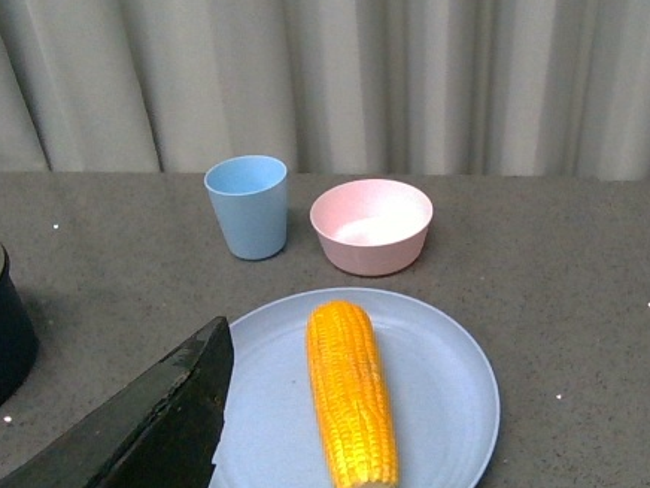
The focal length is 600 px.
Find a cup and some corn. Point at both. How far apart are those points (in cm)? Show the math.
Cup: pixel (249, 205), depth ≈ 54.1 cm
Corn: pixel (349, 400), depth ≈ 37.7 cm
Difference in the image plane ≈ 16.4 cm
Depth difference = 54.1 - 37.7 = 16.4 cm
Total distance = sqrt(difference in the image plane^2 + depth difference^2) = sqrt(16.4^2 + 16.4^2) = 23.2 cm
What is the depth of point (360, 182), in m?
0.629
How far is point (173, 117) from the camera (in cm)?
71.3
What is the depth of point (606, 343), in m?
0.483
